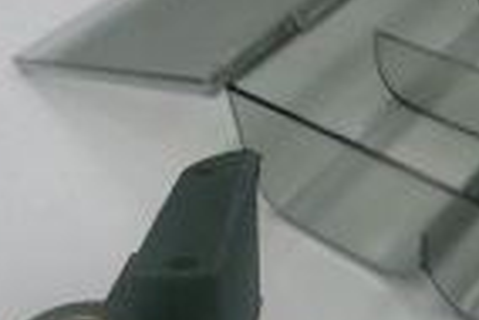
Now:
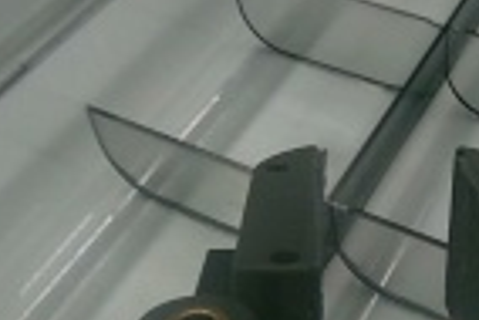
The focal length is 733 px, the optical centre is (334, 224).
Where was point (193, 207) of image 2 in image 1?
[436, 111]
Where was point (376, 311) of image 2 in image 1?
out of view
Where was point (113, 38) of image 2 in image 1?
out of view
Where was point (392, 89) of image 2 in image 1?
out of view
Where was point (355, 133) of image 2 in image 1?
out of view
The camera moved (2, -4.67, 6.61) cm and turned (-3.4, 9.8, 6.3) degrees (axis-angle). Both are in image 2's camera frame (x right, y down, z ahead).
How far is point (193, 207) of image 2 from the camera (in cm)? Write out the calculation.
Match in image 1: (436, 111)
Lens distortion: small
With the camera's turn undone = (436, 111) rotated by (3.4, -9.8, -6.3) degrees = (295, 63)
Shift in y = 63 - 207 = -144 px
Pixels from centre = 63 - 224 = -161 px
Depth = (focal length * move down - pixels from centre * move ahead) / shift = (733 * (-4.67) - (-161) * 6.61) / (-144) = (-3423.11 - (-1064.21)) / (-144) = -2358.9 / (-144) = 16.4 cm
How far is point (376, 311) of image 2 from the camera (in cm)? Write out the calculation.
Match in image 1: out of view, so can't triangulate
Depth ≈ 15.2 cm
